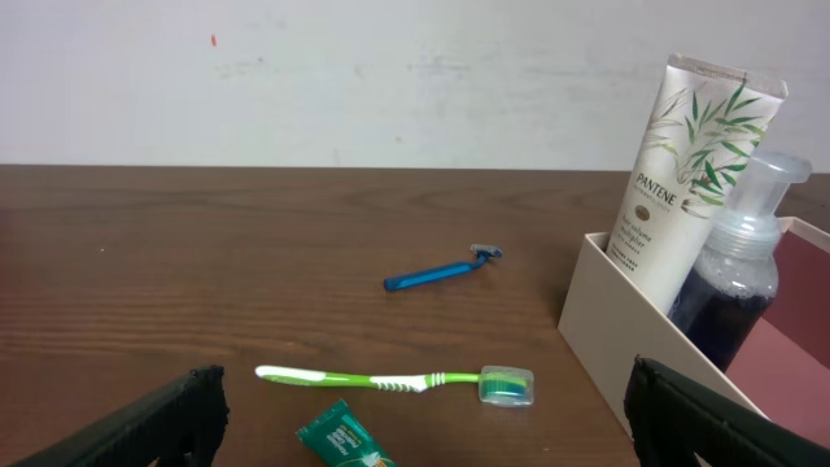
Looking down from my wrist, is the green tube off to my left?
Yes.
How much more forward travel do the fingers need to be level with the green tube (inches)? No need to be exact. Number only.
4
